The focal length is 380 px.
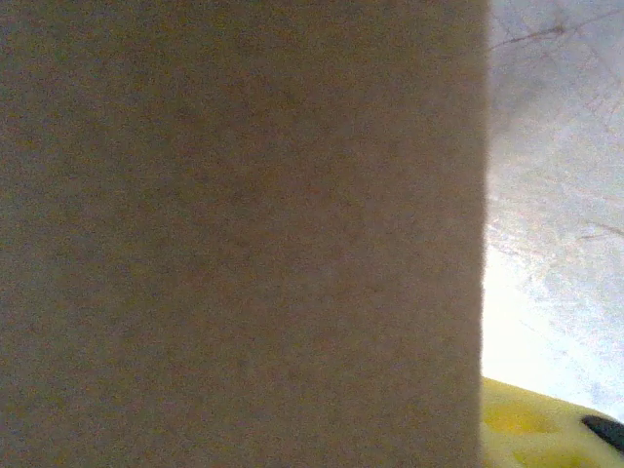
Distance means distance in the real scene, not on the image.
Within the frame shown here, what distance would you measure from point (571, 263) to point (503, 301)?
0.113 ft

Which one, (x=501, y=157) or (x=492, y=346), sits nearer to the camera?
(x=501, y=157)

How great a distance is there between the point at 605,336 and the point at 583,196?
43mm

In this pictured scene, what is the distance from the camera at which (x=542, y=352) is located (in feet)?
0.417

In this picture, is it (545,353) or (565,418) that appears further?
(545,353)

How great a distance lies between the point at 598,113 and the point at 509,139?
0.022 meters

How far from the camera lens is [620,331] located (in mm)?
98

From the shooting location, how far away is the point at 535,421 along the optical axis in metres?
0.064

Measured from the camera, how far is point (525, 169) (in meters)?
0.098

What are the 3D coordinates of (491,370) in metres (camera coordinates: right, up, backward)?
(0.077, -0.056, -0.159)

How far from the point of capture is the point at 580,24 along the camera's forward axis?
0.072 meters

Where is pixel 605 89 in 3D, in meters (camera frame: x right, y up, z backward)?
(0.058, 0.029, -0.074)

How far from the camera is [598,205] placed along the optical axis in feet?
0.285

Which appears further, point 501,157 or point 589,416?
point 501,157

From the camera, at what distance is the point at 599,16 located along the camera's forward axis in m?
0.069

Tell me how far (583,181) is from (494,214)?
2.9cm

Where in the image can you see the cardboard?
(244,234)

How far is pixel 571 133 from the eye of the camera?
84 millimetres
